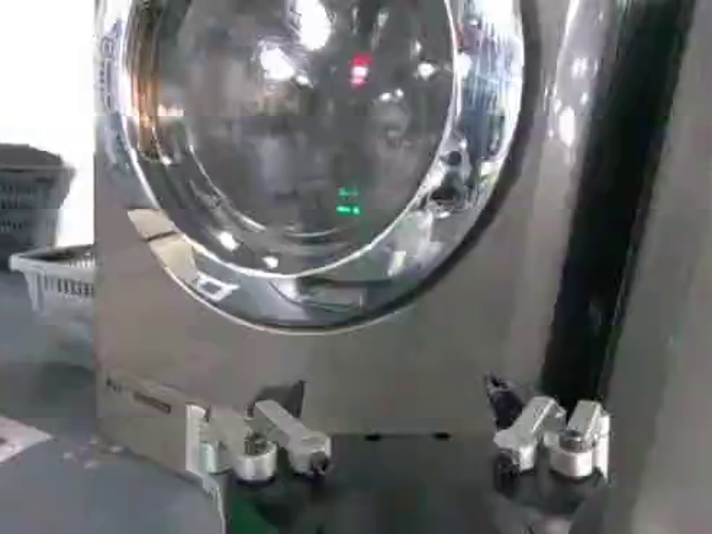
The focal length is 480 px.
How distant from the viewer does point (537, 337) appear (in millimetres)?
534

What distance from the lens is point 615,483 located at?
0.544 m

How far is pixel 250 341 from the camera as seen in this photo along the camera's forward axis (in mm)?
650

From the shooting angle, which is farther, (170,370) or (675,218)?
(170,370)

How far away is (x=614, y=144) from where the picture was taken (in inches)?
20.71

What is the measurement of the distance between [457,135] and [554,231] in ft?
0.496

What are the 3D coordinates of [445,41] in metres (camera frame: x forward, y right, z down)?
(0.519, 0.098, -0.244)

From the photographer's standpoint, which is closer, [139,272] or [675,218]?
[675,218]

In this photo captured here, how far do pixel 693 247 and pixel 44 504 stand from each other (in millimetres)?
845

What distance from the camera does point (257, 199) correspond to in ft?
2.135

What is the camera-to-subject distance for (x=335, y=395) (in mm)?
614

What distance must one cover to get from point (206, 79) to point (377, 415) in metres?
0.494

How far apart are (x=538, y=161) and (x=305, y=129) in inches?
11.39

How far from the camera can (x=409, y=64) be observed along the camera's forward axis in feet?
1.832

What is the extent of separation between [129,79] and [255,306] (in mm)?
330

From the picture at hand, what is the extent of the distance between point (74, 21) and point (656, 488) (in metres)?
1.801

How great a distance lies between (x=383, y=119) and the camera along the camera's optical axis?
582 millimetres

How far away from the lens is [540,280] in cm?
52.8

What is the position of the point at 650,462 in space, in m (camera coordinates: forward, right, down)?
(0.523, 0.335, 0.222)

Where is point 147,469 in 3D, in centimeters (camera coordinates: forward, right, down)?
(71.6, -30.9, 30.0)
